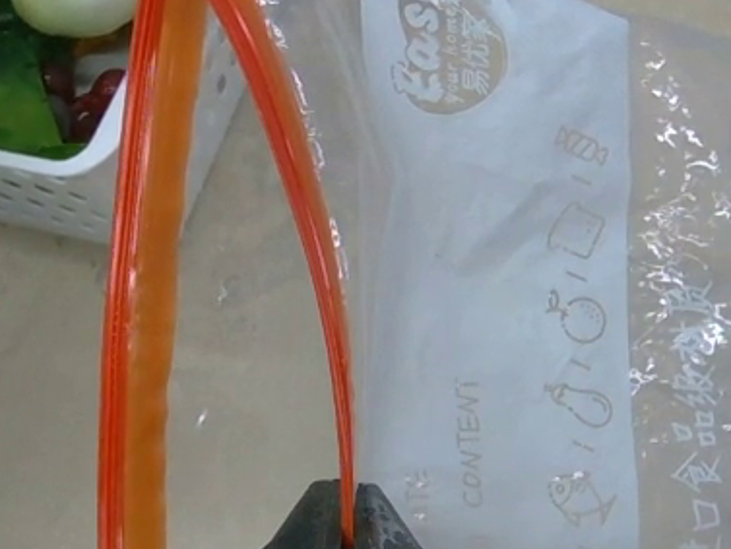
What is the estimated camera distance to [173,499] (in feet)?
1.00

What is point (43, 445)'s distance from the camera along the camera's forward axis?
1.069 ft

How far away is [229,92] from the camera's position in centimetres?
36.2

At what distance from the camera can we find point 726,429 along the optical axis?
274 mm

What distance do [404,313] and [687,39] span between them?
166 millimetres

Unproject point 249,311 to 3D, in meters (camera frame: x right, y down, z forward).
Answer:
(-0.046, 0.015, 0.333)

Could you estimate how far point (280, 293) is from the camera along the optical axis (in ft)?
1.09

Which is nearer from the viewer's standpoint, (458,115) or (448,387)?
(448,387)

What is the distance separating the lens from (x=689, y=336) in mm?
286

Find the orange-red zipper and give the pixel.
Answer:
(318, 243)

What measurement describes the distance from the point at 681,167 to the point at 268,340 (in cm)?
16.7

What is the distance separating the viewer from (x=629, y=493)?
0.27 m

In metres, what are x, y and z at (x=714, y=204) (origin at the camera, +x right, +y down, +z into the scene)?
(0.125, -0.025, 0.303)

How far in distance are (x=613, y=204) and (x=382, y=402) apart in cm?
11.1

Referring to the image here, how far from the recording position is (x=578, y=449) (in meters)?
0.27

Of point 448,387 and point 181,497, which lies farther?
point 181,497

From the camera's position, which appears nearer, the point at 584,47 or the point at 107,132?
the point at 107,132

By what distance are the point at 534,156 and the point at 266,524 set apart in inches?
6.42
